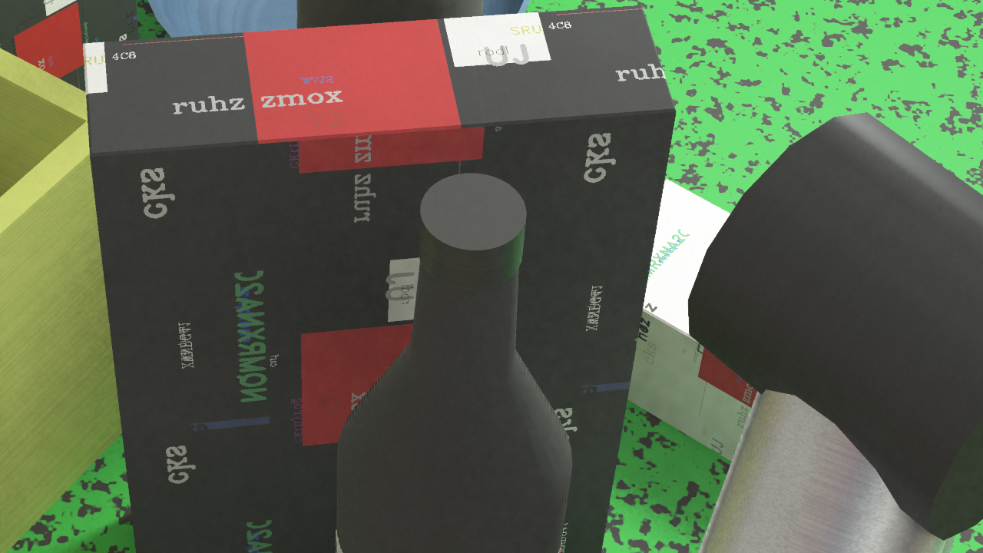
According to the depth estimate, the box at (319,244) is 71 centimetres from the camera.
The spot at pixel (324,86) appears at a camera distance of 69 centimetres.
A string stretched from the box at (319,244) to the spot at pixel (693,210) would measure 27 centimetres.
